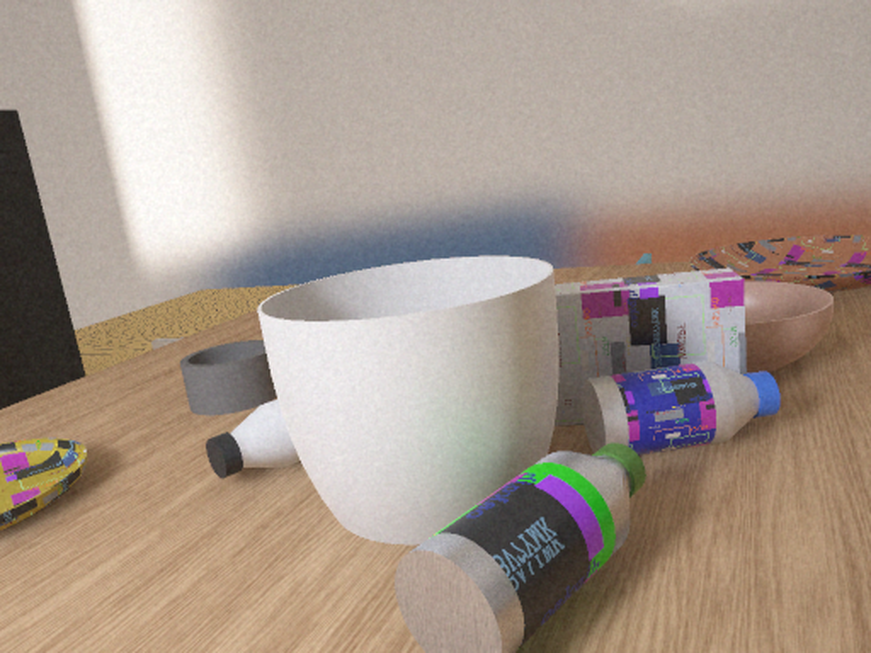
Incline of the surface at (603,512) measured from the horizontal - 66°
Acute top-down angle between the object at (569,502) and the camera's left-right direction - 48°
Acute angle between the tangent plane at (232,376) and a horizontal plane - 90°
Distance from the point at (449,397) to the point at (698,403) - 18 centimetres
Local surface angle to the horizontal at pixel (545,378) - 85°
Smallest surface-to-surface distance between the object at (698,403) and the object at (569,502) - 4 centimetres
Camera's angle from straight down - 76°
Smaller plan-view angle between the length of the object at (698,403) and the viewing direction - 87°
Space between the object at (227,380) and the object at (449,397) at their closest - 19 centimetres
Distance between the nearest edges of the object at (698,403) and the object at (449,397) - 3 centimetres
